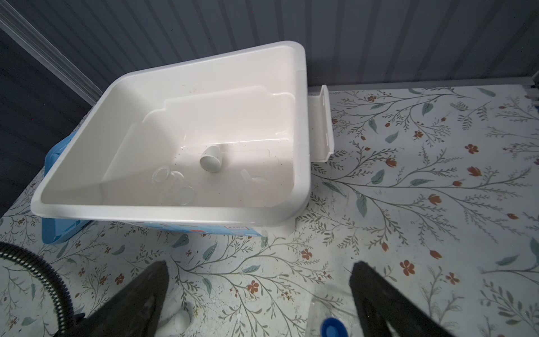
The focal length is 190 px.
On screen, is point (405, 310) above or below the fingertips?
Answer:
below
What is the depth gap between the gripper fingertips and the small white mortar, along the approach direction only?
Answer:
30.8 cm
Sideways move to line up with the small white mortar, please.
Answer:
left by 10.0 cm
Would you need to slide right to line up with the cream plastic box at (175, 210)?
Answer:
no
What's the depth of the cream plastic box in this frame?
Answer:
16.9 cm
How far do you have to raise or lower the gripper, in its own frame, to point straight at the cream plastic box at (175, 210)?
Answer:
down by 2.3 cm
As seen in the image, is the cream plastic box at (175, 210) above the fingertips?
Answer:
yes
